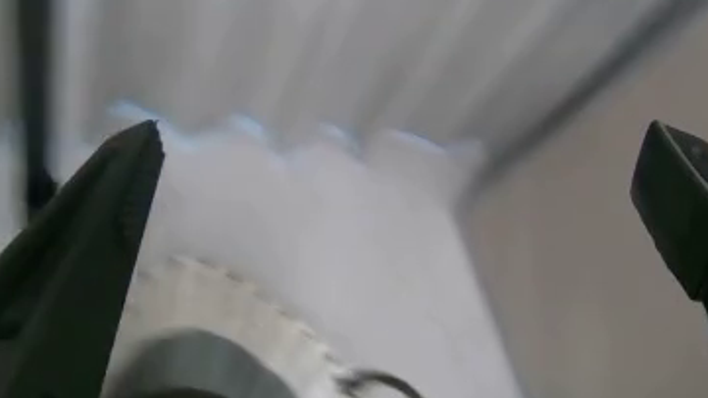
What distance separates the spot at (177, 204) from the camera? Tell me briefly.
It's roughly 124.4 centimetres from the lens.
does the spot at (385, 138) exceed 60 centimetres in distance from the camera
Yes
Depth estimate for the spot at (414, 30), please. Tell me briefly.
Depth: 112.9 centimetres.
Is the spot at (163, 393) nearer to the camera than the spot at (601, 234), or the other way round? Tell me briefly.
Should be the spot at (163, 393).
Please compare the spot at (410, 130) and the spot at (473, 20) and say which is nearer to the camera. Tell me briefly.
The spot at (473, 20), I think.
